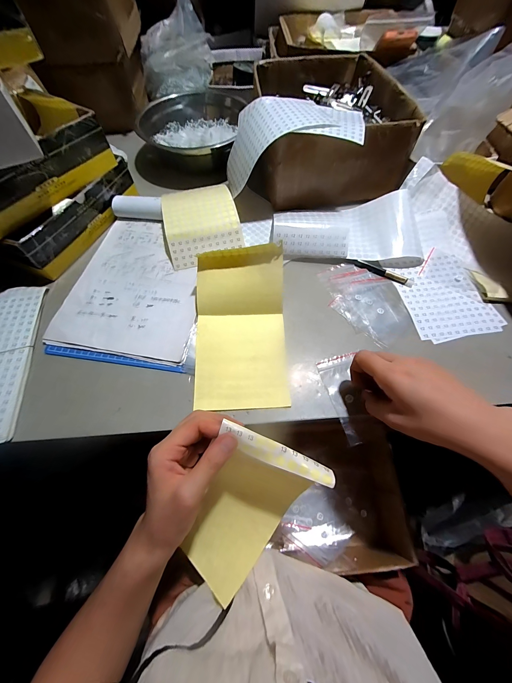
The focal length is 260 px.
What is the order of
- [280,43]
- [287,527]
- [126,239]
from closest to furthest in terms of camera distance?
1. [287,527]
2. [126,239]
3. [280,43]

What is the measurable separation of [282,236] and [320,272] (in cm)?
8.6

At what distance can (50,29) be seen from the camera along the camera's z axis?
486 millimetres

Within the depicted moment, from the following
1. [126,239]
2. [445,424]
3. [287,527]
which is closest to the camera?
[445,424]

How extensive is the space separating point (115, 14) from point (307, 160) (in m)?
0.48

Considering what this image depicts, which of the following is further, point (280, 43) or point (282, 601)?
point (280, 43)

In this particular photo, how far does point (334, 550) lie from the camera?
35.9 centimetres

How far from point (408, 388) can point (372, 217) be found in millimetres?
346

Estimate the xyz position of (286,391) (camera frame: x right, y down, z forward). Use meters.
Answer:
(0.040, 0.065, 0.334)

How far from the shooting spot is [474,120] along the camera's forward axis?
415mm

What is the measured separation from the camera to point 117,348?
36.2cm

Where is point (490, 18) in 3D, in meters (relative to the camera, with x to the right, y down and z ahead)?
(0.414, -0.568, 0.451)

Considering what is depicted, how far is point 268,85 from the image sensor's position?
0.56m

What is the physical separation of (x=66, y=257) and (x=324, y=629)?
1.936 feet

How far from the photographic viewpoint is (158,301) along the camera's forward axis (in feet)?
1.30

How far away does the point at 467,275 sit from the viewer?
0.42 meters

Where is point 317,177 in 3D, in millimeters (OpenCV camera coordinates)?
(111, -296, 461)

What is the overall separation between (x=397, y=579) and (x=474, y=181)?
0.67m

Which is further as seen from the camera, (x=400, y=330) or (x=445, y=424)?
(x=400, y=330)

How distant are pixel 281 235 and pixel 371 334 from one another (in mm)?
213

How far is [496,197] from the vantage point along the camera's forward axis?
18.82 inches

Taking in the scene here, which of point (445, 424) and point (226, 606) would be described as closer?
point (445, 424)

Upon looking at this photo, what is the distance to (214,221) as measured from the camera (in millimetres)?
426
